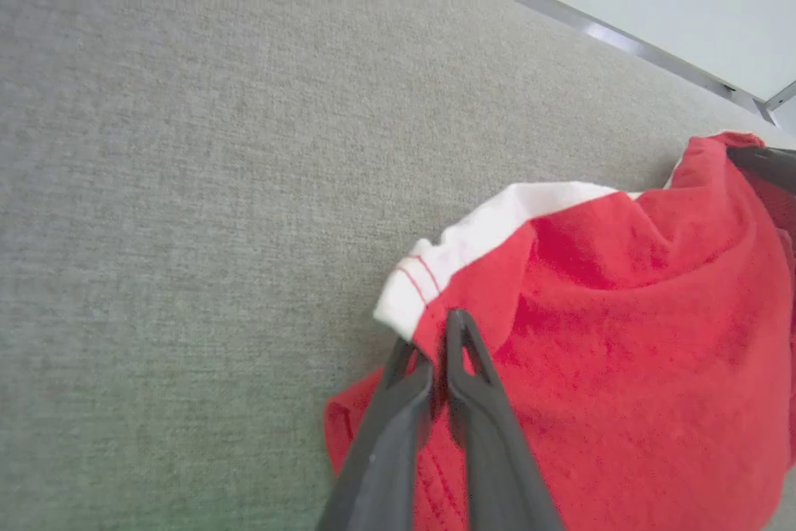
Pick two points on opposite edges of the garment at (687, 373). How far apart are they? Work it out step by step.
Actual size ≈ 14.5 cm
Edge pixels: (525, 184), (782, 483)
Size in the image = sqrt((782 - 525)^2 + (483 - 184)^2) = 394 px
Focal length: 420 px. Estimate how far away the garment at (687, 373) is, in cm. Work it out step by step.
Distance = focal length * actual size / size in the image = 420 * 14.5 / 394 = 15.5 cm
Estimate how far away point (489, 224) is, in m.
0.138
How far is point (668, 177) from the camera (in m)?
0.238
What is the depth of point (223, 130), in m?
0.128
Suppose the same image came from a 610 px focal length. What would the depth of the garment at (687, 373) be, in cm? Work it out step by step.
Distance = focal length * actual size / size in the image = 610 * 14.5 / 394 = 22.4 cm
